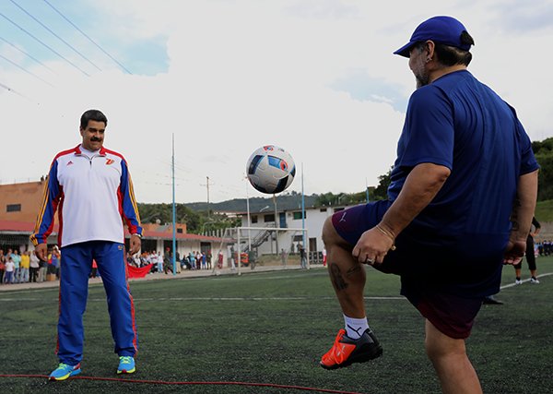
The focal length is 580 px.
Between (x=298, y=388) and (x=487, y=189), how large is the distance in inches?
67.2

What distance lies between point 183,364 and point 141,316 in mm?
3839

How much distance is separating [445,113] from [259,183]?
7193 mm

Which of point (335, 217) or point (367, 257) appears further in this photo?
point (335, 217)

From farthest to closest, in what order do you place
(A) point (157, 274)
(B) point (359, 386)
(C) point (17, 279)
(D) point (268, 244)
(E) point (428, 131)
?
(D) point (268, 244), (A) point (157, 274), (C) point (17, 279), (B) point (359, 386), (E) point (428, 131)

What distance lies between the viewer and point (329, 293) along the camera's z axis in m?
10.6

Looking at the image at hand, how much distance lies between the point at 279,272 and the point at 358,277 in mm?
26357

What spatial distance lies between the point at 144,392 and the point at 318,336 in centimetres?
232

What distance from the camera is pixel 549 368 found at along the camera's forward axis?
11.9 ft

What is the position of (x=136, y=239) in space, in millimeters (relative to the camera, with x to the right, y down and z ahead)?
(-1100, 334, 4539)

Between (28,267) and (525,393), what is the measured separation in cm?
2476

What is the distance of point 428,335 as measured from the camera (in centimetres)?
240

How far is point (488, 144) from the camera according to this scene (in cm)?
224

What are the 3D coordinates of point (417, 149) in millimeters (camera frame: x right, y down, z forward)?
(525, -179, 2150)

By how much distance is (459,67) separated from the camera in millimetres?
2404

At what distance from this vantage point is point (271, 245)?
55.9 m

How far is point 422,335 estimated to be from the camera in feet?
16.9

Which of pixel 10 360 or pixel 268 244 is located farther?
pixel 268 244

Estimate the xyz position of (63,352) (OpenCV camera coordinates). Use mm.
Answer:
(-1489, 1080, 4020)

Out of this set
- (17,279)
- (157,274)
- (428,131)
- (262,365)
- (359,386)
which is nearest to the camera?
(428,131)

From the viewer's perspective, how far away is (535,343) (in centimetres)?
456

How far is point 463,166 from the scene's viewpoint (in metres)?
2.24

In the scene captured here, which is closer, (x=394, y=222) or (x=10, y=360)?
(x=394, y=222)
